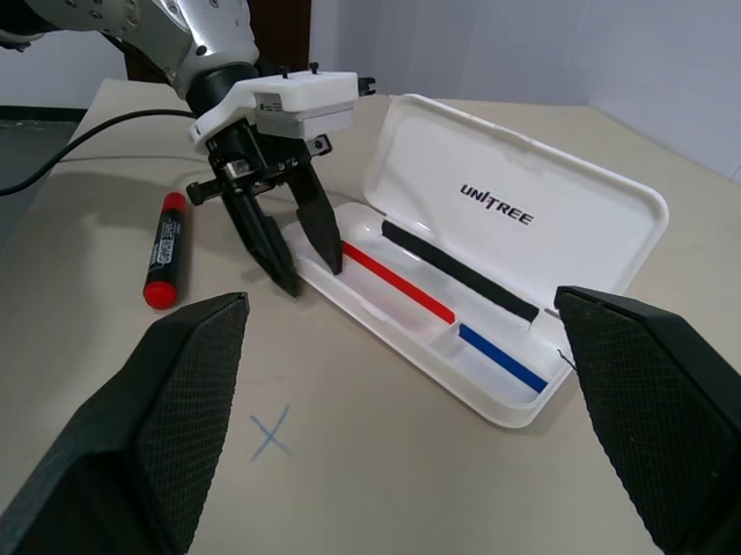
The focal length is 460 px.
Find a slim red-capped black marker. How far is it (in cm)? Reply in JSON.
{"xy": [160, 288], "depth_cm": 26.2}
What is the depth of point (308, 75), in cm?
23.8
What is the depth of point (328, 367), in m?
0.247
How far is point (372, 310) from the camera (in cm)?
27.0
